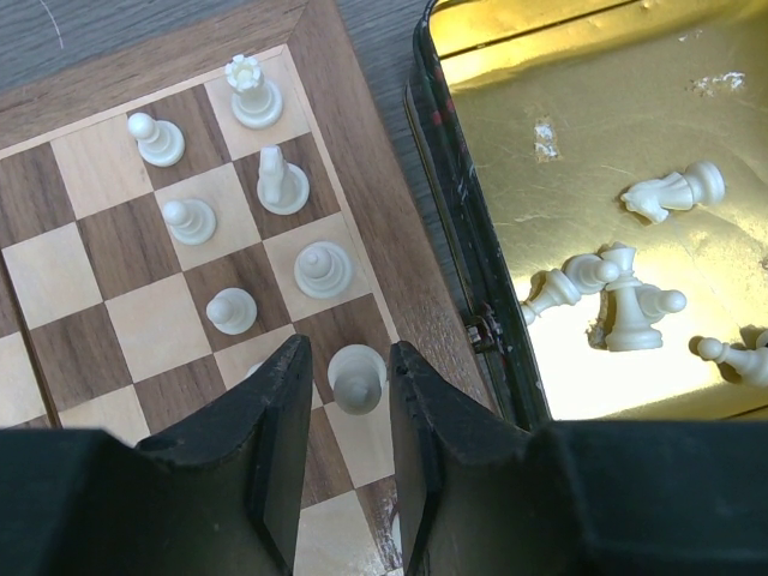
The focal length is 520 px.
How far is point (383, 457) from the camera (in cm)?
17.9
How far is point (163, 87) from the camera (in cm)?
18.5
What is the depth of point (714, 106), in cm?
20.4
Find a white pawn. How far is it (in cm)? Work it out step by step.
Position in the image: (160, 137)
Opposite edges: (147, 161), (161, 120)
Size in pixels = sqrt((161 - 147)^2 + (161 - 120)^2) = 43 px
True size ≈ 1.5 cm
Distance from the camera = focal length * true size / size in pixels = 520 * 1.5 / 43 = 18.1 cm
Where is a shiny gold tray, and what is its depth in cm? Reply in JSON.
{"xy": [665, 83], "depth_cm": 20.5}
